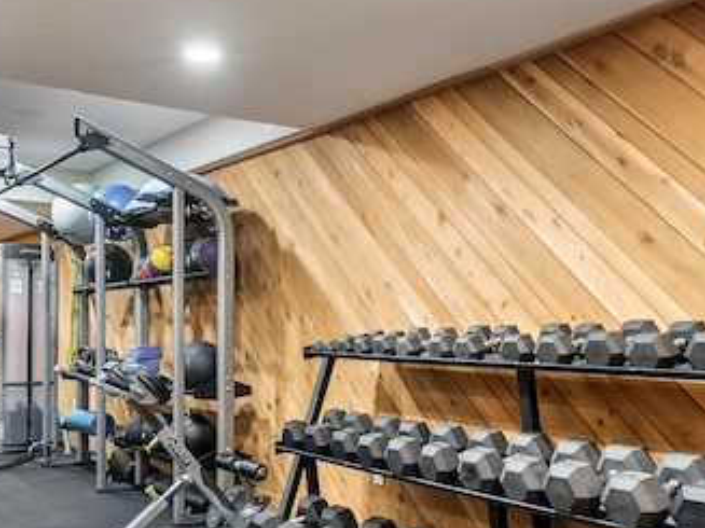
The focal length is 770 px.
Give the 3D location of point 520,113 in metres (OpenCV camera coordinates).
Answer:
(0.64, -0.58, 3.21)

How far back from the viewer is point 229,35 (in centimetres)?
288

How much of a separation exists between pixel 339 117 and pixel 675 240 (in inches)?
70.9

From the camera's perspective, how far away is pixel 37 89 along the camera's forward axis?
4.35 m

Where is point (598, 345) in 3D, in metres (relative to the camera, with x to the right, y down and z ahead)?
(0.74, 0.26, 2.49)

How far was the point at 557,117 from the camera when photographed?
3079mm

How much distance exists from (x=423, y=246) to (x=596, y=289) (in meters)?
0.87

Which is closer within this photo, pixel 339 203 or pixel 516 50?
pixel 516 50

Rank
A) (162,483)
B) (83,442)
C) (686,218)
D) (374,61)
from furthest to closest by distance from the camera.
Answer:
1. (83,442)
2. (162,483)
3. (374,61)
4. (686,218)

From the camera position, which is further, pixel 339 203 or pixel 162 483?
pixel 162 483

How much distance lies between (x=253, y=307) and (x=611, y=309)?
7.50 feet

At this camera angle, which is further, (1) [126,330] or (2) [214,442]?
(1) [126,330]

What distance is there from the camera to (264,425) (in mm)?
4455

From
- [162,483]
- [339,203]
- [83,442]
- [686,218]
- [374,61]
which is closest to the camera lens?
[686,218]

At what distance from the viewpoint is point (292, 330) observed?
4.28 metres

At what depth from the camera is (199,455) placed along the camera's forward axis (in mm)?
4393

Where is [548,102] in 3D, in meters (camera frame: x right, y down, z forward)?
(0.72, -0.60, 3.12)

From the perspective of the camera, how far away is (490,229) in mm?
3274

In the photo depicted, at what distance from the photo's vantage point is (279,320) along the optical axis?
437 cm

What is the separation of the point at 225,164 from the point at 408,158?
1.68 meters

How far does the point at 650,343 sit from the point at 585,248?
64 cm

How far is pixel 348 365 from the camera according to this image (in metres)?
3.85

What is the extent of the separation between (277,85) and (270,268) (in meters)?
1.33
